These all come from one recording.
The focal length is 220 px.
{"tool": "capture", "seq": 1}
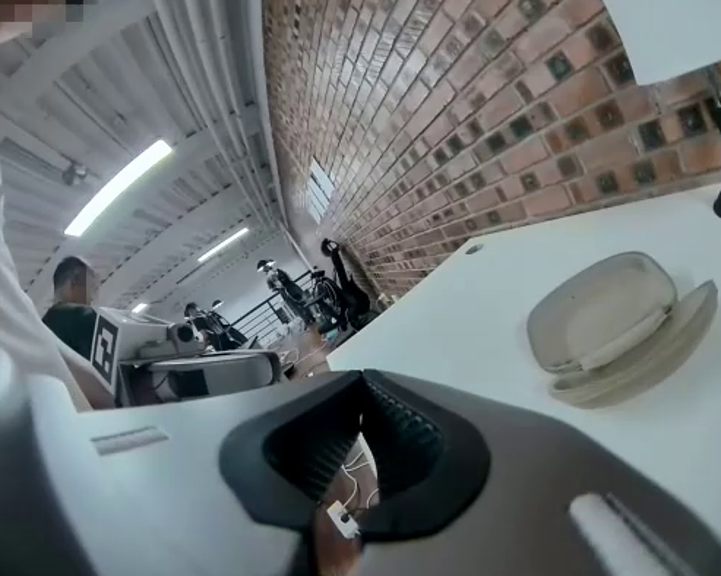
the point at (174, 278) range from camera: 357.9 cm
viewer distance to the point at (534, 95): 26.6 cm
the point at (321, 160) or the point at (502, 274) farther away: The point at (321, 160)
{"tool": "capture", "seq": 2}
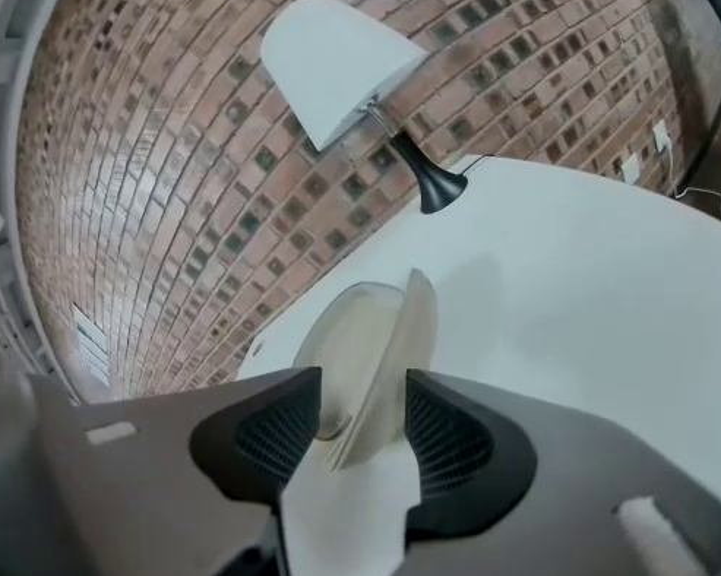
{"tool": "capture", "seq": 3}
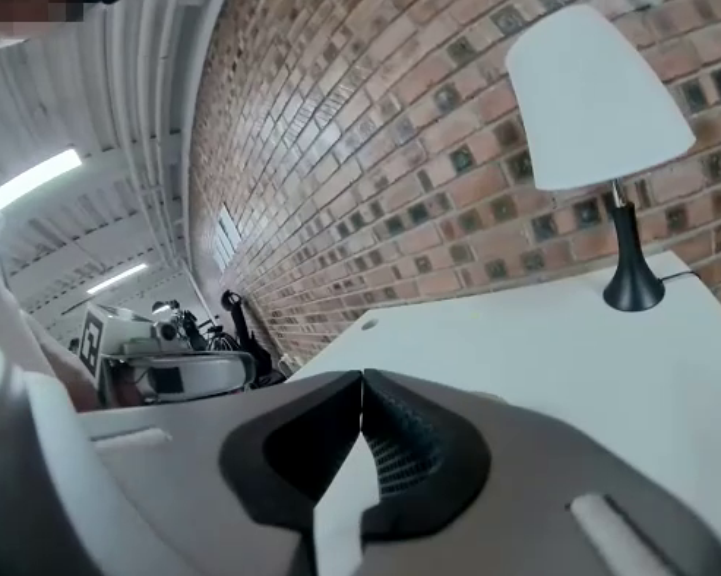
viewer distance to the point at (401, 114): 38.0 cm
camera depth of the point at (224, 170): 106.8 cm
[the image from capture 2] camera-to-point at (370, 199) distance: 44.9 cm
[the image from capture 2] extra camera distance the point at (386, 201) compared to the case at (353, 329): 22.6 cm
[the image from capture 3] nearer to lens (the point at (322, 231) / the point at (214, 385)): The point at (214, 385)
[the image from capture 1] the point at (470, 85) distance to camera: 35.3 cm
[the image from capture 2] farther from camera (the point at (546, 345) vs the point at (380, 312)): The point at (380, 312)
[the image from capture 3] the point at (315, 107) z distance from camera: 49.9 cm
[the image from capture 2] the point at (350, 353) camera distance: 21.7 cm
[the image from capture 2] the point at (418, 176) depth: 32.5 cm
